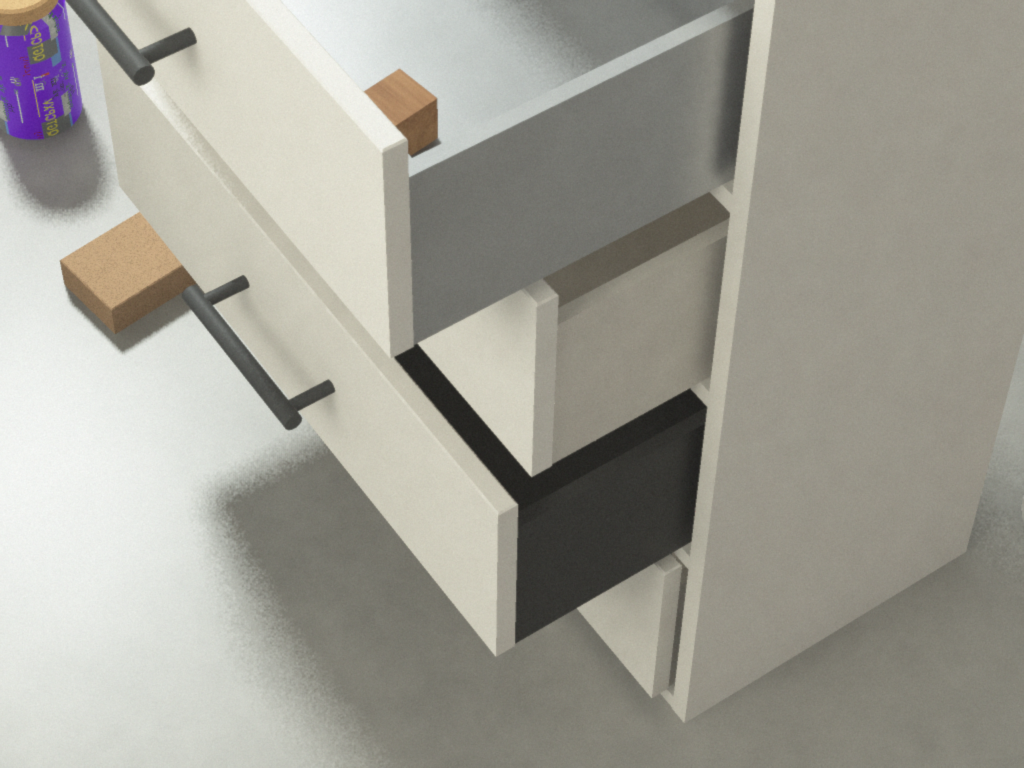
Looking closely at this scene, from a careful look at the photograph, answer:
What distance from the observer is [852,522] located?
147.0 centimetres

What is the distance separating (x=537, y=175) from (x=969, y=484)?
537mm

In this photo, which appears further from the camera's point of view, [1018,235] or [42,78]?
[42,78]

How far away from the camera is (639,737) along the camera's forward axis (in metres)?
1.52

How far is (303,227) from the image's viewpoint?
1.13 meters

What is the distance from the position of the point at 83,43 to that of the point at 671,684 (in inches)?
26.74

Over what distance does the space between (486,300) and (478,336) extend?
0.10 m

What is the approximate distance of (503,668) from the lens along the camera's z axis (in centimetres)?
154.6

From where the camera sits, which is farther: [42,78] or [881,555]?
[42,78]

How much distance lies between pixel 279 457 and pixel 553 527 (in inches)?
14.75

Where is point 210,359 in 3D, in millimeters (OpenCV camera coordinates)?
(-197, -16, 1689)

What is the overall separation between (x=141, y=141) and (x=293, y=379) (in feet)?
0.56

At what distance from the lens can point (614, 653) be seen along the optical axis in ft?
5.04

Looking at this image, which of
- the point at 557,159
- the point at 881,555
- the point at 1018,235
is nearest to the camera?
the point at 557,159

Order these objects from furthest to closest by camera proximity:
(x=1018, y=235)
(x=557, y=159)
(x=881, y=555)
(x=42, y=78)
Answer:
(x=42, y=78) → (x=881, y=555) → (x=1018, y=235) → (x=557, y=159)

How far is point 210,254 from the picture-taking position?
1470mm

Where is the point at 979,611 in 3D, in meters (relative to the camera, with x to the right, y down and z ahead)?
(0.285, 0.139, 1.575)

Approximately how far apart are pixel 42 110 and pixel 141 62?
68.0cm

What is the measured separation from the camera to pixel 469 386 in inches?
50.02

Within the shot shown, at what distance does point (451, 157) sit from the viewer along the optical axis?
3.422 ft

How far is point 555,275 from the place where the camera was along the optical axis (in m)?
1.33

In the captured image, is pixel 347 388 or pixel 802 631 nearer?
pixel 347 388

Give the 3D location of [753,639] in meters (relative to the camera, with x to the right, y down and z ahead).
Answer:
(0.140, 0.149, 1.500)
